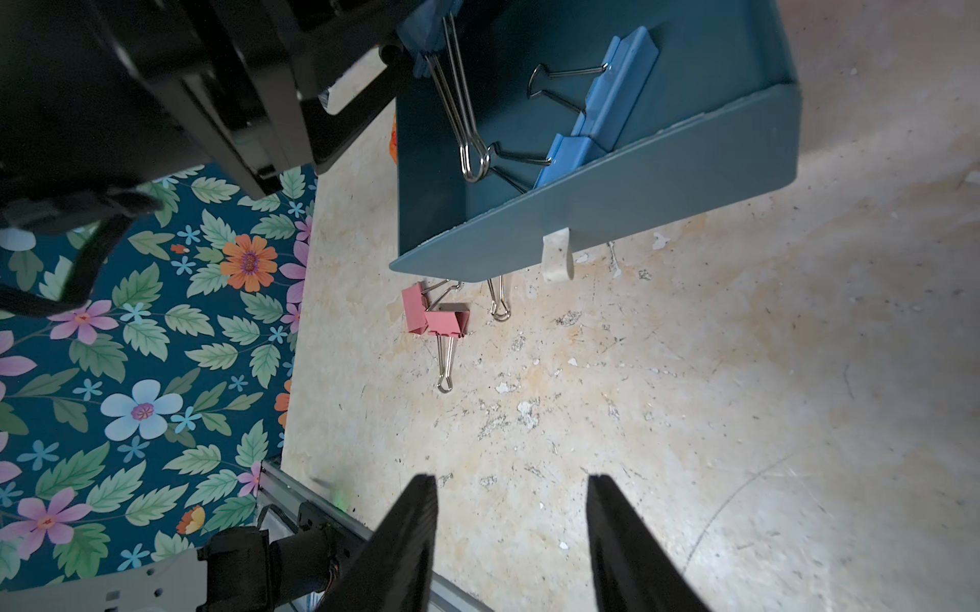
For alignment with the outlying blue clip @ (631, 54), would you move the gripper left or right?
Right for the outlying blue clip @ (631, 54).
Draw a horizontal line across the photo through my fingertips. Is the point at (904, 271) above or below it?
The point at (904, 271) appears above the fingertips in the photo.
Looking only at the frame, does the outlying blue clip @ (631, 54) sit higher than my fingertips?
Yes.
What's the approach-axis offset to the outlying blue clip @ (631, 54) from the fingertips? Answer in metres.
Roughly 0.130 metres.
